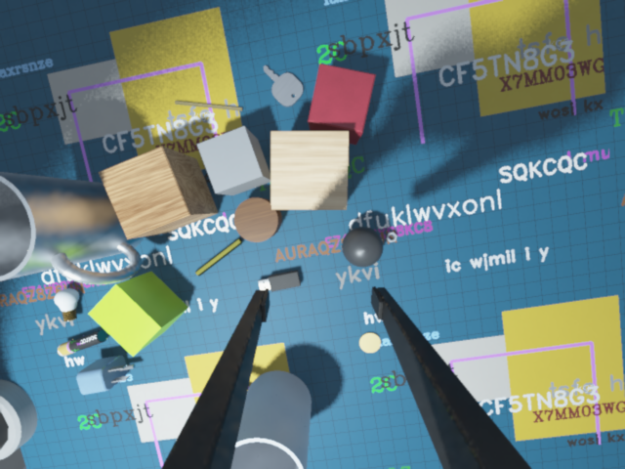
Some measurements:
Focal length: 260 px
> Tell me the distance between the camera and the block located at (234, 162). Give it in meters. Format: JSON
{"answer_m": 0.230}
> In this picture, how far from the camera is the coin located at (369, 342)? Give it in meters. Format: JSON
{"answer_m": 0.286}
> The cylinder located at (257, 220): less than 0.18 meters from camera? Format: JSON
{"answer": false}
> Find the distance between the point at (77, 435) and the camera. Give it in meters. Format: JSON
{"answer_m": 0.318}
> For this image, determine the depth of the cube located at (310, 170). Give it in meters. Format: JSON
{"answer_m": 0.212}
